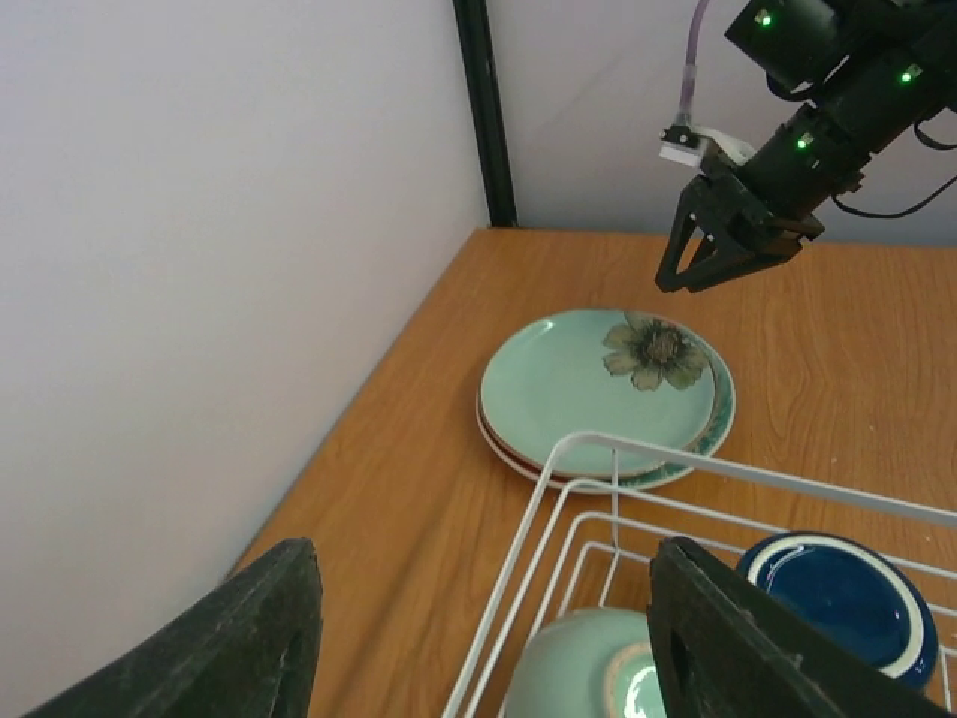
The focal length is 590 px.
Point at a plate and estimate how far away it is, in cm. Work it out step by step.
Pixel: (630, 374)
Edge pixels: (481, 396), (728, 374)
Apparent span = sqrt((728 - 481)**2 + (396 - 374)**2) = 248 px
Physical span ~ 20.9 cm
Depth = focal length * physical span / apparent span = 590 * 20.9 / 248 = 49.7 cm
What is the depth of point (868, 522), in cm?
40.1
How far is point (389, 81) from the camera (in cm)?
57.7
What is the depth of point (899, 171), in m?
0.615
